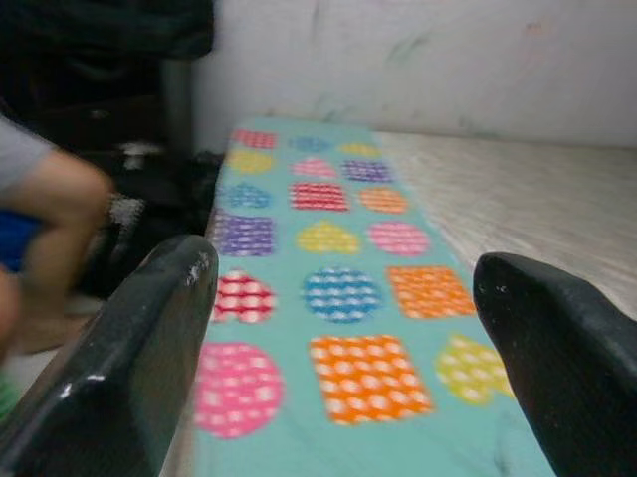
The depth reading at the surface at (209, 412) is 46.6 centimetres.
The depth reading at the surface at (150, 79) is 97.9 centimetres.
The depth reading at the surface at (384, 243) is 82.7 centimetres.
